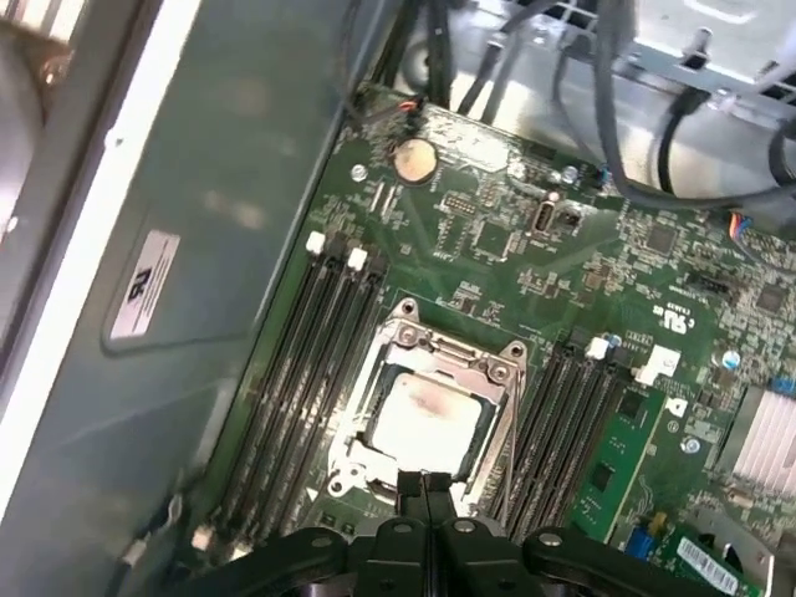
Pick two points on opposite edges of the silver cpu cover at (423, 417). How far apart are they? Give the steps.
Real span ≈ 7.6 cm
Edges: (353, 390), (501, 448)
Span in the image = √((501 − 353)² + (448 − 390)²) = 159 px
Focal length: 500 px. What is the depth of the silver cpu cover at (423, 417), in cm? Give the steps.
Distance = focal length × real span / span in the image = 500 × 7.6 / 159 = 23.9 cm
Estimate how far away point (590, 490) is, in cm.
22.0
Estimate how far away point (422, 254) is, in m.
0.24
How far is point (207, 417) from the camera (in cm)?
22.9
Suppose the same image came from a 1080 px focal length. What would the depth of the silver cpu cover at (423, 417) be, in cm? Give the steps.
Distance = focal length × real span / span in the image = 1080 × 7.6 / 159 = 51.6 cm
